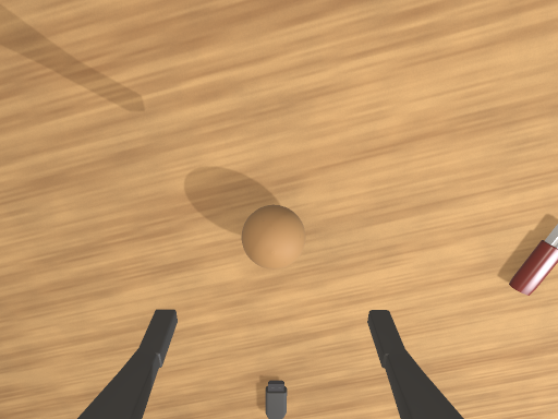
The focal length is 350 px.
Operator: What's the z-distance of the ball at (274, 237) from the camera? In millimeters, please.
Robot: From the viewpoint of this photo, the ball at (274, 237) is 211 millimeters away.
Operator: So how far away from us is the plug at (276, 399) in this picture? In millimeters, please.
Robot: The plug at (276, 399) sits 308 millimeters from the camera.
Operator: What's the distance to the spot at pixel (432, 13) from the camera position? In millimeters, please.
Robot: The distance between the lens and the spot at pixel (432, 13) is 202 millimeters.
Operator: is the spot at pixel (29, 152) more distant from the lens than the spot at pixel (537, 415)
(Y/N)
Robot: N
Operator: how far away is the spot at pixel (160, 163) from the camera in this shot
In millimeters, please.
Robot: In camera coordinates, the spot at pixel (160, 163) has a depth of 235 millimeters.
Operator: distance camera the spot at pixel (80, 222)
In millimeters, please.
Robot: Relative to the camera, the spot at pixel (80, 222) sits at a depth of 251 millimeters.
